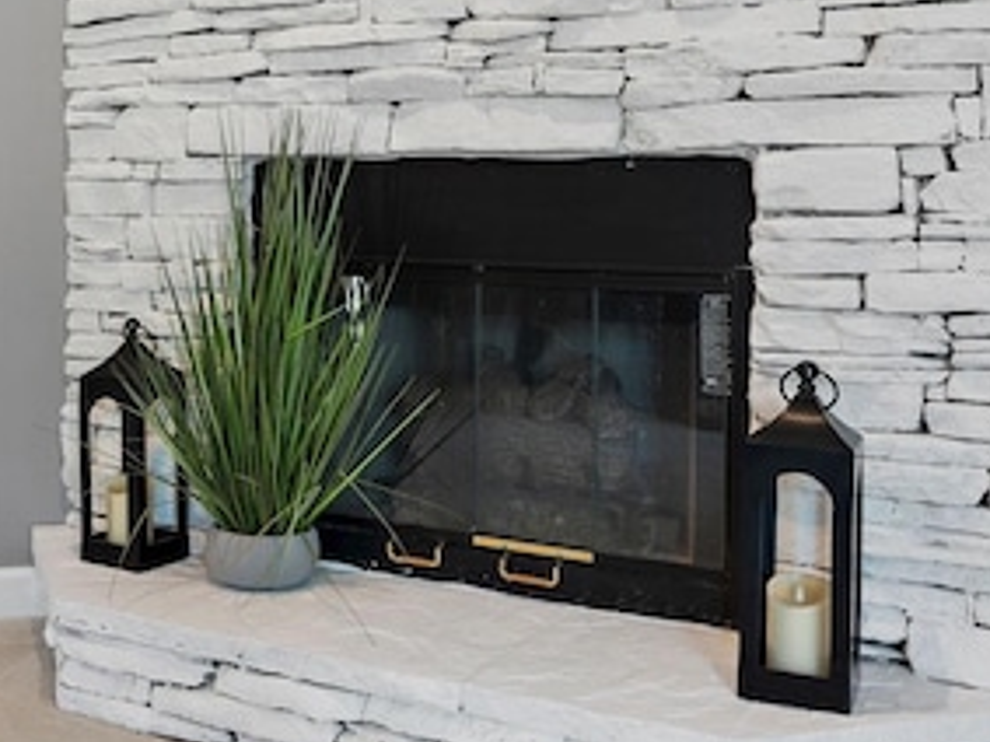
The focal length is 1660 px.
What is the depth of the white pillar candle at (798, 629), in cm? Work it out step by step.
Endpoints: (800, 568), (796, 675)
Real size ≈ 14.6 cm
Apparent size = √((800 − 796)² + (675 − 568)²) = 107 px
Depth = focal length × real size / apparent size = 1660 × 14.6 / 107 = 226.5 cm
